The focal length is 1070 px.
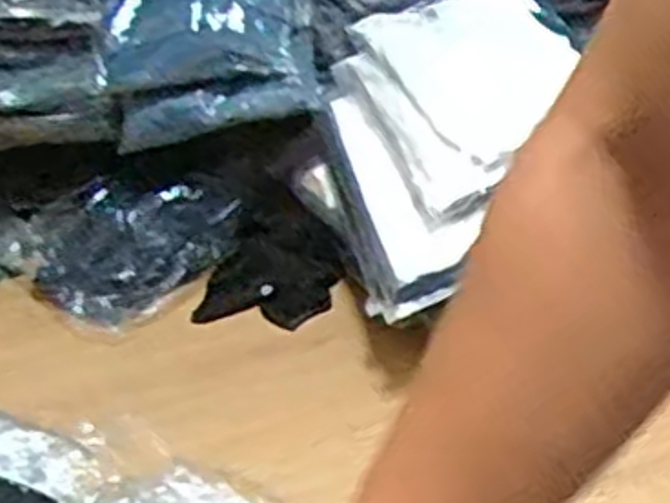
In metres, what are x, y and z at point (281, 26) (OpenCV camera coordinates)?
(-0.058, -0.249, 1.203)

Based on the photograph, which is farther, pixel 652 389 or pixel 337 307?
pixel 337 307

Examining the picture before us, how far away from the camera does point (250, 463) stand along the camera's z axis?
1.129 m

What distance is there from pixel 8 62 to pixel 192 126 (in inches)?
7.91

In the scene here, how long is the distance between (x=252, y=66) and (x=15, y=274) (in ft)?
1.202

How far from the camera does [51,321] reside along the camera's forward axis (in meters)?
1.249

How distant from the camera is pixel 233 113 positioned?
121.0cm

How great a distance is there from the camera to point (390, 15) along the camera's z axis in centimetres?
122.2

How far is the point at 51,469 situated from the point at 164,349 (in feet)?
1.391

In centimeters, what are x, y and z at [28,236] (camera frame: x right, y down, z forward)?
(-34.9, -1.8, 128.3)

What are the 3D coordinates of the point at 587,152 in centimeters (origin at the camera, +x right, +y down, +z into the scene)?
(7.8, -3.1, 32.7)

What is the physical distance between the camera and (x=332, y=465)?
3.662ft

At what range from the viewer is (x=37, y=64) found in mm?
1190

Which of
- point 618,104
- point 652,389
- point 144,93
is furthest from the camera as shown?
point 144,93

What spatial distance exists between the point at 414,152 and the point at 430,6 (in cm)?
21.5

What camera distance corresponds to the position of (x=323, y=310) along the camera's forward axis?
124.7cm

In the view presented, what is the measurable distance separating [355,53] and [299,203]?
0.185m

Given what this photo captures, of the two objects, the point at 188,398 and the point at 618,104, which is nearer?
the point at 618,104

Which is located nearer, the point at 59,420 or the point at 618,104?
the point at 618,104

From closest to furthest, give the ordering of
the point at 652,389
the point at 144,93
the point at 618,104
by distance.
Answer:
the point at 618,104 → the point at 652,389 → the point at 144,93

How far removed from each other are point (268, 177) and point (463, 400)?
0.899 metres

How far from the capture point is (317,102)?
1231 millimetres

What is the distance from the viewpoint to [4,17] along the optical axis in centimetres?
117.4
